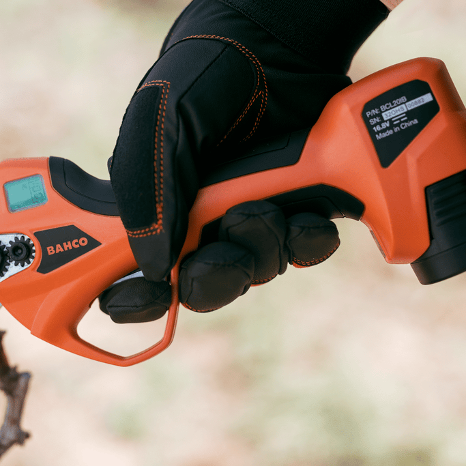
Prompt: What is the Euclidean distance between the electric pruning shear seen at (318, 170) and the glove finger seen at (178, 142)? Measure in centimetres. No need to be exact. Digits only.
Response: 6

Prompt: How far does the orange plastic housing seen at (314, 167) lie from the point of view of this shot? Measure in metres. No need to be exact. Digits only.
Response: 0.22

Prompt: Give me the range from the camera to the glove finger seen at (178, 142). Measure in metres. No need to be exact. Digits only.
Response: 0.21

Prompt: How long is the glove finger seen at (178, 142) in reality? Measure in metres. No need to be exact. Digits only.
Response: 0.10

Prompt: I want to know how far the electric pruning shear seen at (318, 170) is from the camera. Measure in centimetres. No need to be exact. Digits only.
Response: 22

